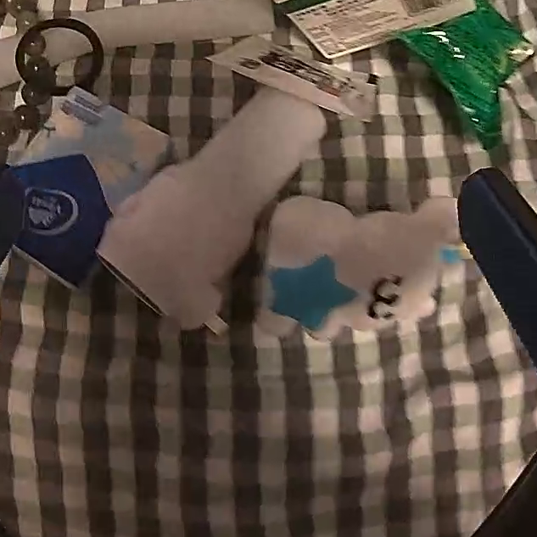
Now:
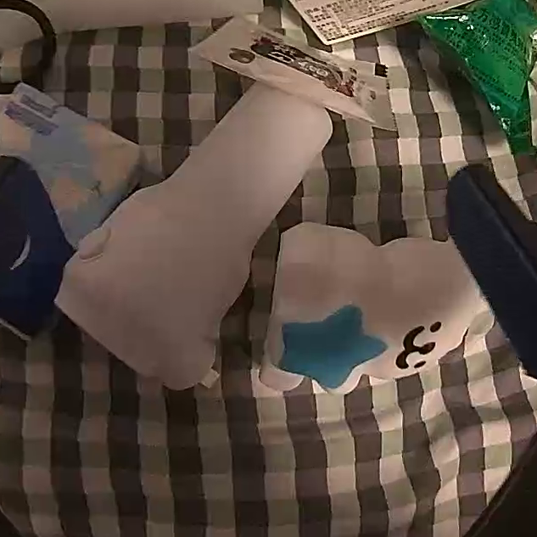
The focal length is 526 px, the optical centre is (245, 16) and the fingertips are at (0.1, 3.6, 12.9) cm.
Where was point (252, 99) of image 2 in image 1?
[260, 101]
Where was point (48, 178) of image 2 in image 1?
[94, 160]
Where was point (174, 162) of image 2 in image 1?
[195, 149]
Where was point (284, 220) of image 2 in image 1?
[283, 196]
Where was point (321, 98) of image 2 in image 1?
[318, 101]
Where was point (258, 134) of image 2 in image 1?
[264, 129]
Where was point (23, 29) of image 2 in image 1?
[76, 44]
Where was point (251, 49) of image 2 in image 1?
[259, 59]
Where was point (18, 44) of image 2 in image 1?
[72, 57]
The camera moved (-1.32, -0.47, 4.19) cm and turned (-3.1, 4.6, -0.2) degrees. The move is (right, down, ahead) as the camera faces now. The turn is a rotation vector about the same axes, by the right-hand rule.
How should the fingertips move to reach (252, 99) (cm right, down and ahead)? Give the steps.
Match in image 1: (260, 101)
Lens distortion: small
With the camera's turn undone = (260, 101) rotated by (3.1, -4.6, 0.2) degrees = (218, 72)
Parallax in x = 218 − 252 = -34 px
Pixels from centre = 218 − 245 = -27 px
Depth = (focal length × move right − pixels from centre × move ahead) / parallax = (526 × (-1.32) − (-27) × 4.19) / (-34) = (-694.32 − (-113.13)) / (-34) = -581.19 / (-34) = 17.1 cm
Right of the camera = (x − centre x) × depth / focal length = (252 − 245) × 17.1 / 526 = 0.2 cm
Down from the camera = (y − centre y) × depth / focal length = (99 − 16) × 17.1 / 526 = 2.7 cm
Offset = (right, down, depth) − fingertips = (0.2, 2.7, 17.1) − (0.1, 3.6, 12.9) = (0.1, -0.9, 4.2) cm
If I closed now, would that point be between the fingertips? no
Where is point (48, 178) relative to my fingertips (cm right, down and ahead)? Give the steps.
Match in image 1: (94, 160)
Lens distortion: too large to triangulate
Estimated depth ≈ 14.8 cm
Right of the camera ≈ -6.0 cm
Down from the camera ≈ 5.0 cm
Offset = (right, down, depth) − fingertips = (-6.0, 5.0, 14.8) − (0.1, 3.6, 12.9) = (-6.1, 1.4, 1.9) cm
If I closed now, would that point be between the fingertips? no
